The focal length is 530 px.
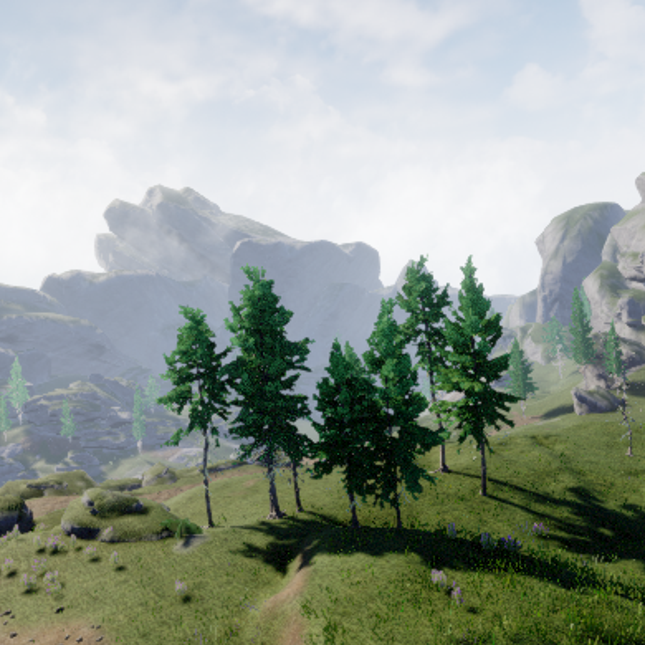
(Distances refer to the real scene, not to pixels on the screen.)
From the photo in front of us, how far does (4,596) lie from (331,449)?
16.7 meters

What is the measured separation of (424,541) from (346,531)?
388 centimetres

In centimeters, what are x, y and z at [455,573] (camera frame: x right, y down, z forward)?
(456, 903, 2111)

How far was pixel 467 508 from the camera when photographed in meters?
31.4

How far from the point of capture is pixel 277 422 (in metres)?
28.2

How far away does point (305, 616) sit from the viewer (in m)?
19.5

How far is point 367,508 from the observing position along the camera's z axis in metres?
31.4

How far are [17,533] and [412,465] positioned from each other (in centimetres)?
2162

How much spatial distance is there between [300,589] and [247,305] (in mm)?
13592

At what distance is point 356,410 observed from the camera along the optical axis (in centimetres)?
2504

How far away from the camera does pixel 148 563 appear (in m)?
25.2

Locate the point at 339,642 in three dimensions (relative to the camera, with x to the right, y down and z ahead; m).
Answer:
(0.33, 9.95, 17.76)

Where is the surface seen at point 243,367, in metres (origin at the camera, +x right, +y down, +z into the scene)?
(-4.52, 2.49, 29.12)

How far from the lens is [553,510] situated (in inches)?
1247

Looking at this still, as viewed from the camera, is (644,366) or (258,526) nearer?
(258,526)

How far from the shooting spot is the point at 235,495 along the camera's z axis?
119ft

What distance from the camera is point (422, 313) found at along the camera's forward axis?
37.9 m

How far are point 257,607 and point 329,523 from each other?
6.96 meters

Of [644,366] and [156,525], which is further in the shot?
[644,366]

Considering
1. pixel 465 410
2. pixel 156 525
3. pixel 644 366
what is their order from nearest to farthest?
pixel 156 525 < pixel 465 410 < pixel 644 366

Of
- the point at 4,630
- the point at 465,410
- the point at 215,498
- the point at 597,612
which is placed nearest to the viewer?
the point at 597,612

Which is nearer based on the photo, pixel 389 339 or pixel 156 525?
pixel 389 339

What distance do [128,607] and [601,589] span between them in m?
17.4
